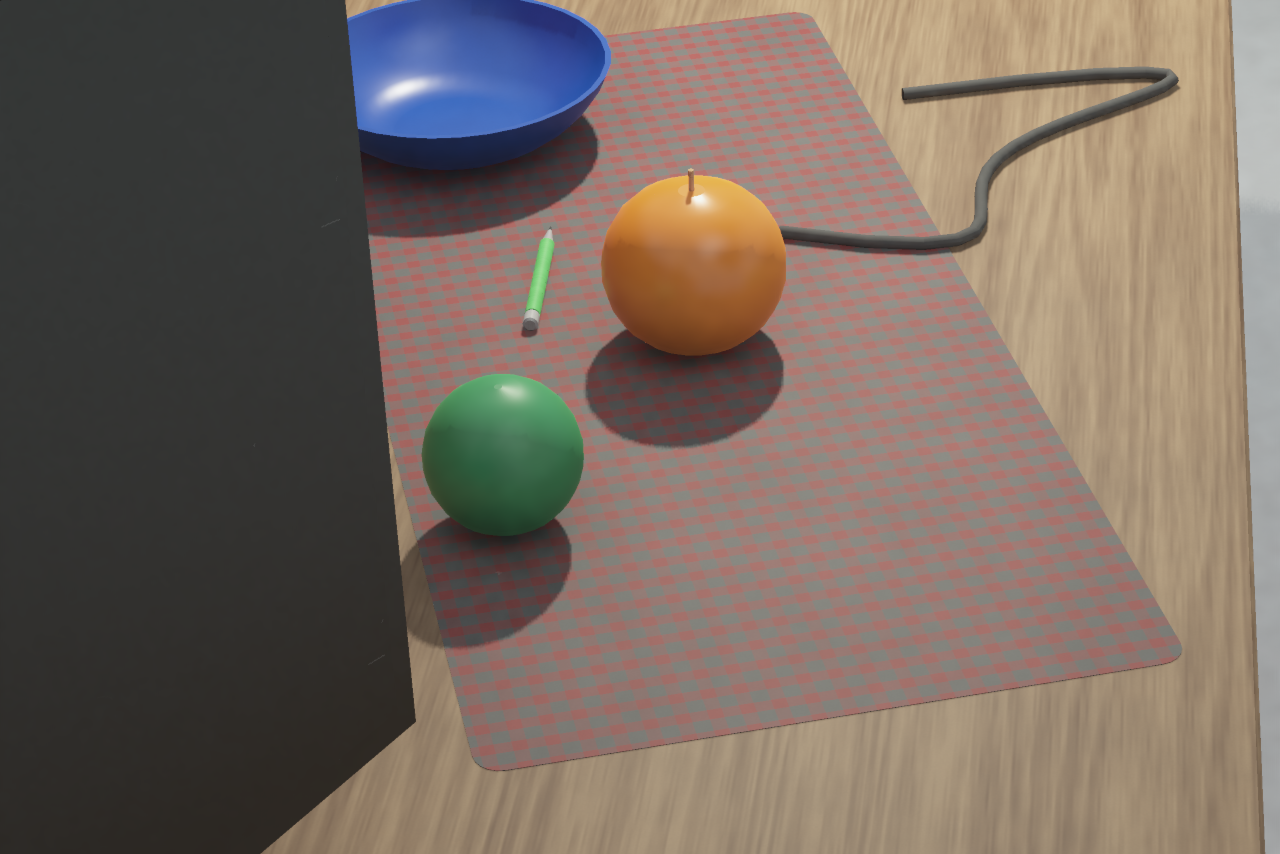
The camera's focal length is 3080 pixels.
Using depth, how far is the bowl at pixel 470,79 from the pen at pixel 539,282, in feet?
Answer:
0.7
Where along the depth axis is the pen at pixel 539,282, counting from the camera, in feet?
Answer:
4.7
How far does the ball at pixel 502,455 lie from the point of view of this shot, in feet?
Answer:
4.0
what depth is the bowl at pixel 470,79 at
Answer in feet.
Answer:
5.3
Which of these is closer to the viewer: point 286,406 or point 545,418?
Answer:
point 286,406
